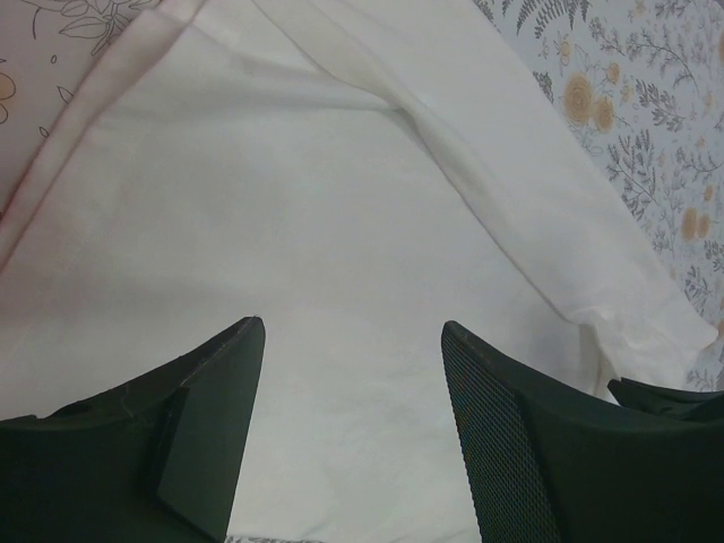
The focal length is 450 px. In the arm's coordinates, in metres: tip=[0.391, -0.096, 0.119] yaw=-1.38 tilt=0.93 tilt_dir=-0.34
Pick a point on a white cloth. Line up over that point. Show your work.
White cloth: at (255, 174)
Spot straight below the gripper: (243, 290)
Offset right in the image ~ 0.006 m
Offset up in the image ~ 0.060 m
Image right, in the arm's axes = (cos(yaw), sin(yaw)) = (cos(-1.38), sin(-1.38)) = (0.190, -0.982)
Image up, in the arm's axes = (-sin(yaw), cos(yaw)) = (0.982, 0.190)
Move = offset right * image right + offset up * image up = 0.006 * (0.190, -0.982) + 0.060 * (0.982, 0.190) = (0.060, 0.006) m
New position = tip + move = (0.391, -0.096) + (0.060, 0.006) = (0.451, -0.090) m
Length of the move = sqrt(0.060**2 + 0.006**2) = 0.060 m
Lined up before moving (within 0.02 m)? 0.060 >= 0.02, so no
